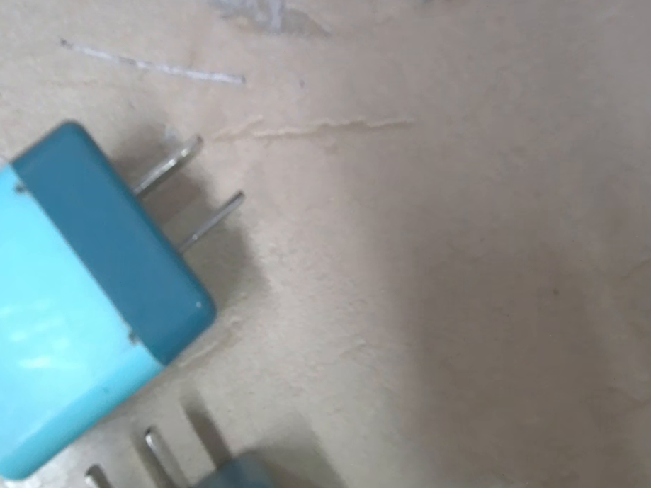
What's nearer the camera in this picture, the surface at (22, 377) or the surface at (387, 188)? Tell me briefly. The surface at (22, 377), I think.
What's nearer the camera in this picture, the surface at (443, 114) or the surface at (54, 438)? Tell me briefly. The surface at (54, 438), I think.
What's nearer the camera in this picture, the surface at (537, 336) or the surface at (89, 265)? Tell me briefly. The surface at (89, 265), I think.
